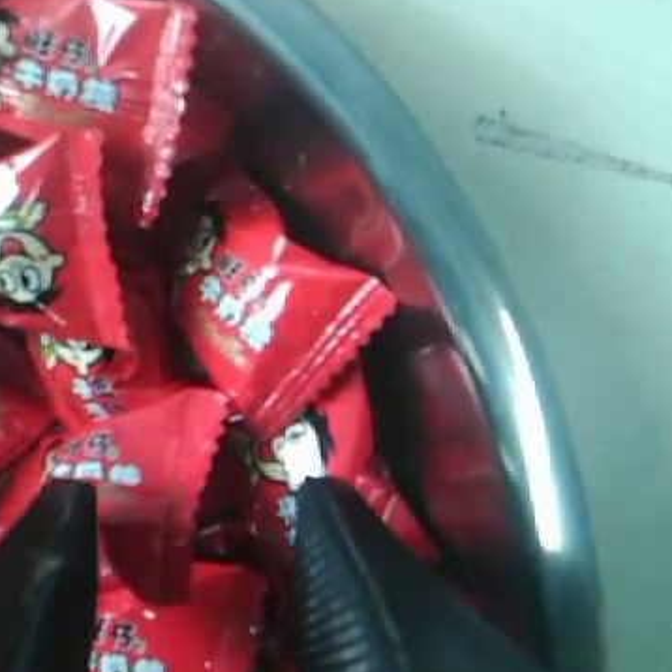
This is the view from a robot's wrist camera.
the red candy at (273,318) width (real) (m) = 0.029
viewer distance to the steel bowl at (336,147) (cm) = 11.8
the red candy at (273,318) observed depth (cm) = 13.2
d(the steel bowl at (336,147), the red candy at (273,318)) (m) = 0.027
